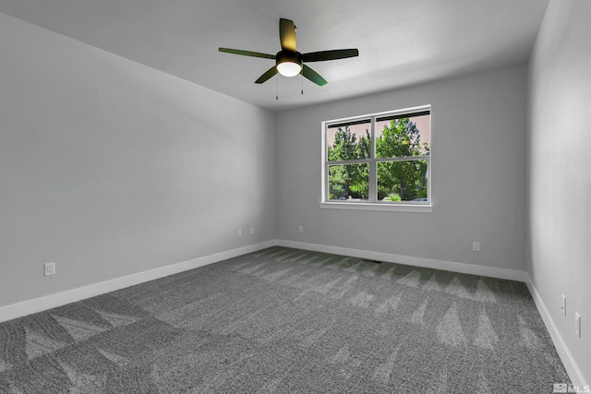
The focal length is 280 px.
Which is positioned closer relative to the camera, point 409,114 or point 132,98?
point 132,98

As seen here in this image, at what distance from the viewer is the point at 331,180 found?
16.7 feet

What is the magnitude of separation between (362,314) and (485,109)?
3.05 metres

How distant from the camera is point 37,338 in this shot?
85.3 inches

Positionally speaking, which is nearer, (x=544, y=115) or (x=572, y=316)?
(x=572, y=316)

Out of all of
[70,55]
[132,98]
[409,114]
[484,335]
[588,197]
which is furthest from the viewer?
[409,114]

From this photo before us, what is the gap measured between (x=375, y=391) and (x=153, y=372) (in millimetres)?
1358

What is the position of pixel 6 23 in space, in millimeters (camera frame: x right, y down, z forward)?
(-2530, -1517, 2443)

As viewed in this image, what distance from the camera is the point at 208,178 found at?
428 cm

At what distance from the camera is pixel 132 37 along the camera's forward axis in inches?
110

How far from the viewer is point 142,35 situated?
2.76 meters

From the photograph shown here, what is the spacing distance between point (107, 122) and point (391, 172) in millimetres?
3886

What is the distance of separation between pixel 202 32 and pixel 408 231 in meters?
3.66

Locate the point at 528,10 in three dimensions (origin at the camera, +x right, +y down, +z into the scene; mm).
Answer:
(1976, -1581, 2369)

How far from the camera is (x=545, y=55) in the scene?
7.95ft

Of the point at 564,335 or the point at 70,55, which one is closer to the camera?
the point at 564,335

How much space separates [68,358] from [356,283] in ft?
8.93

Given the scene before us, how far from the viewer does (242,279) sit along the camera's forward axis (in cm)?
357

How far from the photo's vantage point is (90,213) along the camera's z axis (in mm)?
2986

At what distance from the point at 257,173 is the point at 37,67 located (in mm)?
3181

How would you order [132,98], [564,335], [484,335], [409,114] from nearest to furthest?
[564,335]
[484,335]
[132,98]
[409,114]

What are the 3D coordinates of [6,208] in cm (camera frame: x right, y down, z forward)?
(-254, 11, 245)

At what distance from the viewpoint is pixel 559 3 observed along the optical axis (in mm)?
2018
